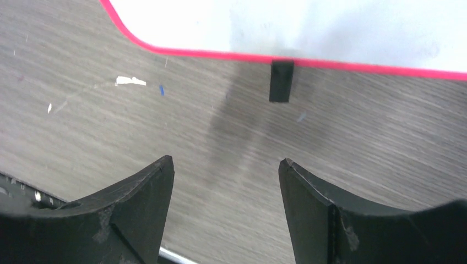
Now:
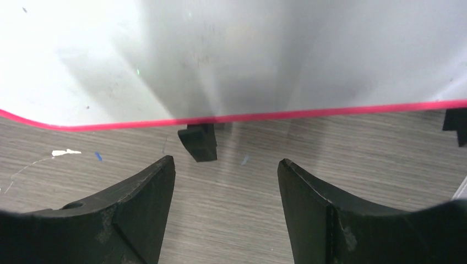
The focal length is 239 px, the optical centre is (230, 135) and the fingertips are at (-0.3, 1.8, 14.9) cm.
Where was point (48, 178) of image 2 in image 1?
[103, 104]
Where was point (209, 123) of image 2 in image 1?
[289, 65]
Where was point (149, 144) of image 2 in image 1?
[215, 86]
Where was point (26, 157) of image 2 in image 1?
[89, 79]
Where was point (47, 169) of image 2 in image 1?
[105, 95]
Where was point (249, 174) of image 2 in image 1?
[301, 132]
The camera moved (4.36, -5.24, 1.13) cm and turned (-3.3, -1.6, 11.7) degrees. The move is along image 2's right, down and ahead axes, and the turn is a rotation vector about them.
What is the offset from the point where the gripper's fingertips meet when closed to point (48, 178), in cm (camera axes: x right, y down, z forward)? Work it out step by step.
Same point in image 1: (103, 104)
Lens distortion: small
Without the rotation = (103, 104) rotated by (3.3, 1.6, -11.7) degrees = (106, 116)
Parallax in y = 116 - 178 = -62 px
Pixels from centre = 116 - 135 = -19 px
Depth = (focal length * move down - pixels from centre * move ahead) / parallax = (239 * (-5.24) - (-19) * 1.13) / (-62) = (-1252.36 - (-21.47)) / (-62) = -1230.89 / (-62) = 19.9 cm
Right of the camera ~ -15.4 cm
Down from the camera ~ 3.7 cm
From the fingertips = (right, down, depth) - fingertips = (-15.4, 3.7, 19.9) - (-0.3, 1.8, 14.9) = (-15.1, 1.9, 5.0) cm
Between the fingers? no
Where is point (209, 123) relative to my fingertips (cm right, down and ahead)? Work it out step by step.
Same point in image 1: (289, 65)
Lens distortion: small
Without the rotation = (289, 65) rotated by (3.3, 1.6, -11.7) degrees = (280, 38)
Parallax in y = 38 - 123 = -85 px
Pixels from centre = 38 - 135 = -97 px
Depth = (focal length * move down - pixels from centre * move ahead) / parallax = (239 * (-5.24) - (-97) * 1.13) / (-85) = (-1252.36 - (-109.61)) / (-85) = -1142.75 / (-85) = 13.4 cm
Right of the camera = (x - centre x) * depth / focal length = (209 - 230) * 13.4 / 239 = -1.2 cm
Down from the camera = (y - centre y) * depth / focal length = (123 - 135) * 13.4 / 239 = -0.7 cm
From the fingertips = (right, down, depth) - fingertips = (-1.2, -0.7, 13.4) - (-0.3, 1.8, 14.9) = (-0.9, -2.5, -1.5) cm
Between the fingers? no
